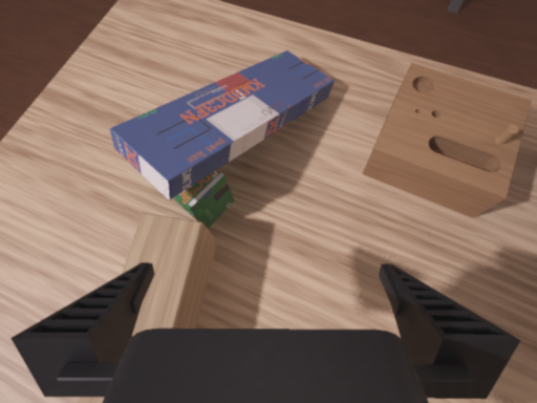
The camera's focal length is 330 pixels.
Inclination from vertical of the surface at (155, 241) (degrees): 90
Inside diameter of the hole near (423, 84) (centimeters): 2
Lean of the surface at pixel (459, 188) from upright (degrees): 0
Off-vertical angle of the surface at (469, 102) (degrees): 90
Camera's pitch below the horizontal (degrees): 68
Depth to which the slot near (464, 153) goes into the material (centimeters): 2
